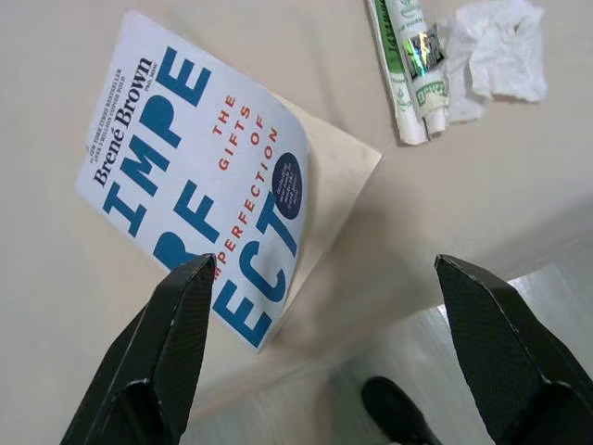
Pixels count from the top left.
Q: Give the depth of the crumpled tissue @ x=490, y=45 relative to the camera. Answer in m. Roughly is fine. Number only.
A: 0.21
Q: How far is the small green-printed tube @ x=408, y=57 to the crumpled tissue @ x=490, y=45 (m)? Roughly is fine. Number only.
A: 0.05
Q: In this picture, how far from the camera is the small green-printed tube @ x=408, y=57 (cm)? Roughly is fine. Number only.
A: 21
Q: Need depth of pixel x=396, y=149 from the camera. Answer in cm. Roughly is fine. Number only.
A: 22
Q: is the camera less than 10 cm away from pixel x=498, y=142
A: no
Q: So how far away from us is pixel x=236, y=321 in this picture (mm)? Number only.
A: 242
